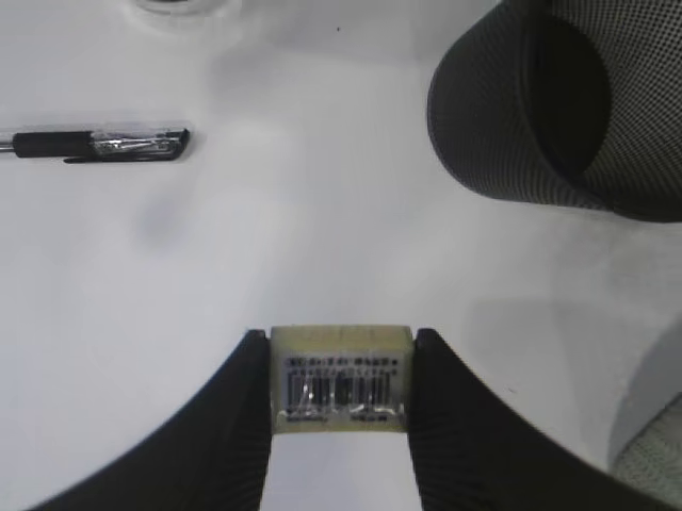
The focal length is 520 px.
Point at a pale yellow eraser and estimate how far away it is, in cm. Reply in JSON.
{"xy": [341, 377], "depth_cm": 11.0}
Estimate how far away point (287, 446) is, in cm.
24.4
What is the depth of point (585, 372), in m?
0.249
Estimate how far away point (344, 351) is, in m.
0.109
